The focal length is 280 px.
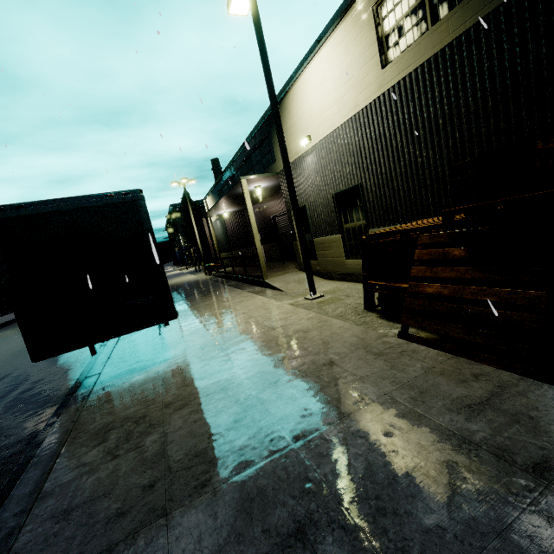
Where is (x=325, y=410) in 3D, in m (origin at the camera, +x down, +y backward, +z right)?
(1.56, -3.23, 0.56)

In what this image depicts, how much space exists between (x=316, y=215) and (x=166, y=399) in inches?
363

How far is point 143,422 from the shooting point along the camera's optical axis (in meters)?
3.83

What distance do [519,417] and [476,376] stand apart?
2.33ft

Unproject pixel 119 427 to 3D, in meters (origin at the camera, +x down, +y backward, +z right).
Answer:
(2.09, -3.85, -2.18)

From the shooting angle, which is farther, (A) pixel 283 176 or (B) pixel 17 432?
(A) pixel 283 176

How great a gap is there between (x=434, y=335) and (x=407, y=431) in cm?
281

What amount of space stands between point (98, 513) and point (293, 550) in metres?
1.88

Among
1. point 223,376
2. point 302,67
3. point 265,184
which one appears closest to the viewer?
point 223,376

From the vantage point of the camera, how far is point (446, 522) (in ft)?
6.04

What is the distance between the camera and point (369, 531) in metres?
1.89

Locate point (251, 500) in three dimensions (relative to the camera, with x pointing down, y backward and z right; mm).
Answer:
(1865, -2309, -213)

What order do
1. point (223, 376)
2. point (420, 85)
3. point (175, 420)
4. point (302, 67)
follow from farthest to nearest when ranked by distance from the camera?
1. point (302, 67)
2. point (420, 85)
3. point (223, 376)
4. point (175, 420)

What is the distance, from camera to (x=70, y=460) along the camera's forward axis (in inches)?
133

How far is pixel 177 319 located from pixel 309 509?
8.62 metres

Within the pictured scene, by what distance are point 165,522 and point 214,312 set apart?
766 cm

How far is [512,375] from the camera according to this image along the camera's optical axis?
10.2 feet

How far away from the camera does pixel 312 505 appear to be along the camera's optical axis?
7.06 feet

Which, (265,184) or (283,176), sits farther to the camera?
(265,184)

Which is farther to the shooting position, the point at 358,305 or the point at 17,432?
the point at 358,305

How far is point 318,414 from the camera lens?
3191mm

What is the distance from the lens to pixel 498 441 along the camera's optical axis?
235 cm

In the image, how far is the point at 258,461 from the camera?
2.70 m
